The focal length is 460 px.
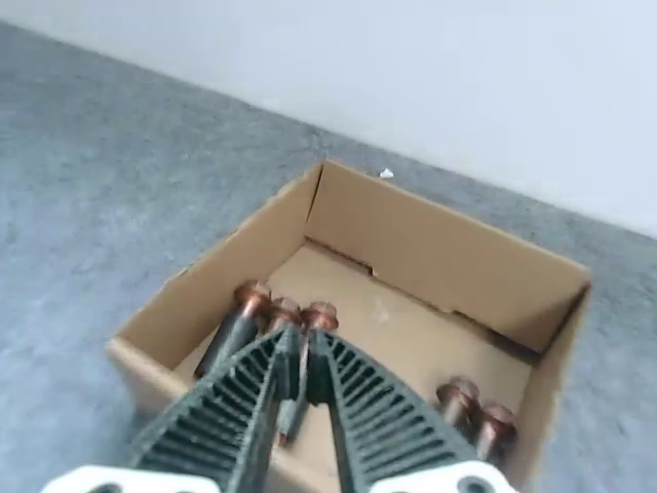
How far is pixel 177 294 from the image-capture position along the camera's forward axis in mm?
199

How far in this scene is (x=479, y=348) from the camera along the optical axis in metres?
0.244

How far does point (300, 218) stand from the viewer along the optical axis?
27.1 cm

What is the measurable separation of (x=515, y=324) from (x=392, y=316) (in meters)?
0.063

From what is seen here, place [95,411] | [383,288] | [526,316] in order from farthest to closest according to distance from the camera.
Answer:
1. [383,288]
2. [526,316]
3. [95,411]

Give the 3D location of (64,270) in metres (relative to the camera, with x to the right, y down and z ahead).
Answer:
(-0.153, 0.013, 0.257)

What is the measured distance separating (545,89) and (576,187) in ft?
0.248

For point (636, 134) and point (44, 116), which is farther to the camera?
point (44, 116)

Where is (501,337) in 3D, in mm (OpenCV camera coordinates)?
(87, 49, 249)

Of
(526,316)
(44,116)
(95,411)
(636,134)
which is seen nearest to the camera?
(95,411)

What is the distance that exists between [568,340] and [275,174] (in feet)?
0.721

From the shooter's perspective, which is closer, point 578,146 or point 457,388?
point 457,388

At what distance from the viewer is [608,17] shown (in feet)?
0.863

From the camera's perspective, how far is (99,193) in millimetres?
304

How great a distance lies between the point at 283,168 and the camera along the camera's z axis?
34.2cm

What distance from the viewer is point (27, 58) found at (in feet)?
1.397

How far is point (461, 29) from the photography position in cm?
30.1

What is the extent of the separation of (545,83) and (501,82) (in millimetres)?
27

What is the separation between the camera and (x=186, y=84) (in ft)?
1.368

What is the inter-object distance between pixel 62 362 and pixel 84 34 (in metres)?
0.359

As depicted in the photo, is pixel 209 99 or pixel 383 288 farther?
pixel 209 99

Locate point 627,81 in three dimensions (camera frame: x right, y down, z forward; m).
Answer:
(0.173, -0.099, 0.278)

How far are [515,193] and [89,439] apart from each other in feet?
1.011
